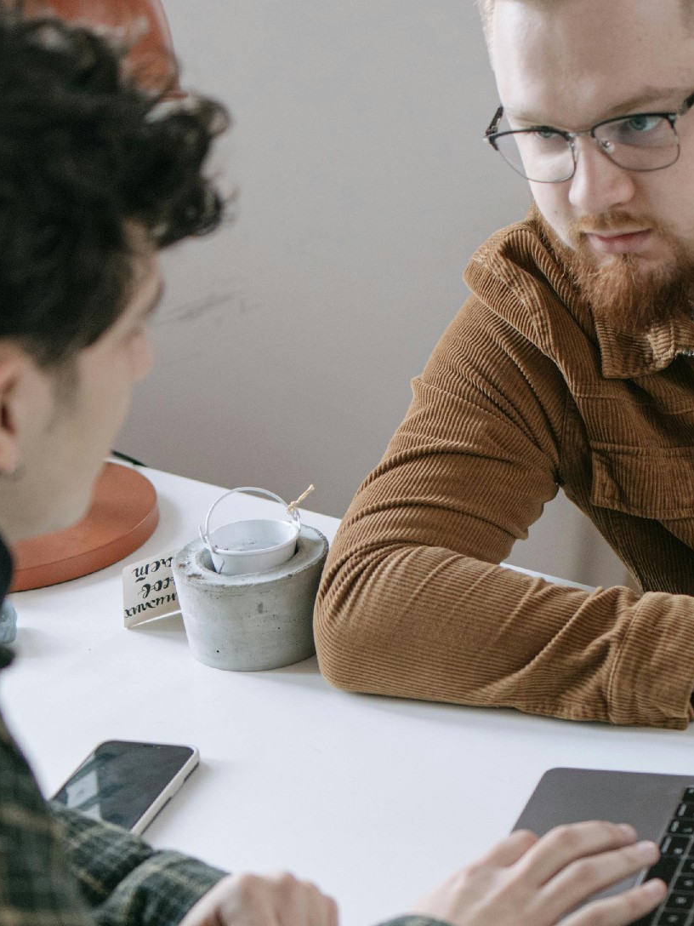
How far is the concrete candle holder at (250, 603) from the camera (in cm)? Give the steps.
Edges: (173, 569), (323, 569)
Physical size parallel to the image plane ≈ 12.1 cm
Size in the image = 323 - 173 = 150 px
Focal length ≈ 1710 px
Distance = focal length × physical size / size in the image = 1710 × 12.1 / 150 = 137.9 cm
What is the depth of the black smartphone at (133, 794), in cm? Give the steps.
Edges: (51, 800), (198, 756)
Physical size parallel to the image plane ≈ 10.9 cm
Size in the image = √((198 - 51)² + (800 - 756)²) = 153 px
Distance = focal length × physical size / size in the image = 1710 × 10.9 / 153 = 121.8 cm
